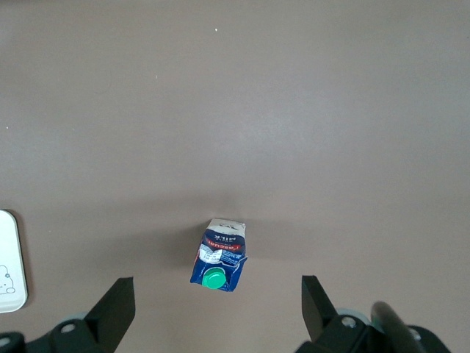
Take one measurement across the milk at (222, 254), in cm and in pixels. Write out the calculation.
True size ≈ 7.1 cm
Opposite edges: (198, 248), (245, 261)
Size in pixels = √((245 − 198)² + (261 − 248)²) = 49 px
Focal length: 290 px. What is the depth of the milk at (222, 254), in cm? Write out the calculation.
Depth = focal length × true size ÷ size in pixels = 290 × 7.1 ÷ 49 = 42.0 cm
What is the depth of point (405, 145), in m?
0.60
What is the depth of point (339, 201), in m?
0.61
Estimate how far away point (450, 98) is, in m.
0.60
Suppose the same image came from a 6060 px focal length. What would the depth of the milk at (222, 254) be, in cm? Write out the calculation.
Depth = focal length × true size ÷ size in pixels = 6060 × 7.1 ÷ 49 = 878.1 cm
